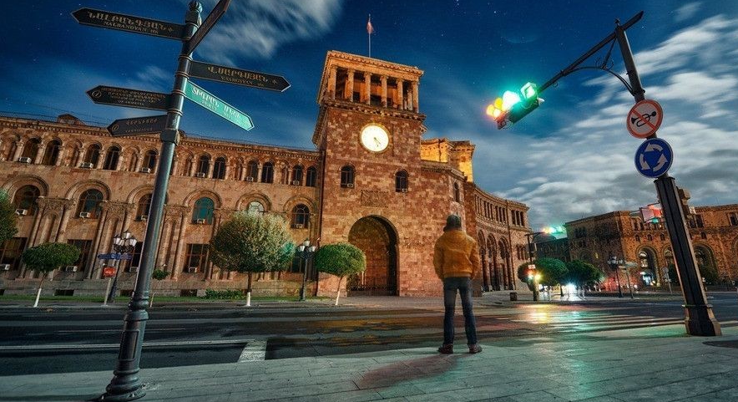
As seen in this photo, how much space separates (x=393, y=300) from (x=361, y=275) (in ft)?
18.8

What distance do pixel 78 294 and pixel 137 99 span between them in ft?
77.1

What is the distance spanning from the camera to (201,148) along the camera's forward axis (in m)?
24.2

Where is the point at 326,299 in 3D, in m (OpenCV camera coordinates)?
(-2.56, 6.19, 19.25)

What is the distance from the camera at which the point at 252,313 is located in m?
11.8

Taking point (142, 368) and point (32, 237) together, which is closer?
point (142, 368)

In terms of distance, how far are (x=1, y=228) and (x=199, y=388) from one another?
24.5m

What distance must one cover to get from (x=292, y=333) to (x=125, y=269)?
21346mm

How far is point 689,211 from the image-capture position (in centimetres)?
558

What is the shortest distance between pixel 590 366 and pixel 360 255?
16333 mm

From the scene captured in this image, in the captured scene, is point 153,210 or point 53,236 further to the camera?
point 53,236

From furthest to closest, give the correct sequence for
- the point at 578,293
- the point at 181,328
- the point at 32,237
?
1. the point at 578,293
2. the point at 32,237
3. the point at 181,328

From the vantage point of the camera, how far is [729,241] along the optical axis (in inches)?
1545

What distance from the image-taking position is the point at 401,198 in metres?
24.2

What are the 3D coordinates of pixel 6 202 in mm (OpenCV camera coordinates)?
(-21014, 137, 19166)

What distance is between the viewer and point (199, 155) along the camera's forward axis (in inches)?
950

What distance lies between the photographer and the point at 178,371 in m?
3.46

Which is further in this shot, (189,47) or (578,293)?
(578,293)

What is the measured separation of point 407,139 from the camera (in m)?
25.7

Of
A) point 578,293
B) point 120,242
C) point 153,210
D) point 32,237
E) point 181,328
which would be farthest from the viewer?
point 578,293

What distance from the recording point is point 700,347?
3.85 meters

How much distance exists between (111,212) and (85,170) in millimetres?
3595

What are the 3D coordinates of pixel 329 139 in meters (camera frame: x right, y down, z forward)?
(-2.94, -4.65, 23.94)
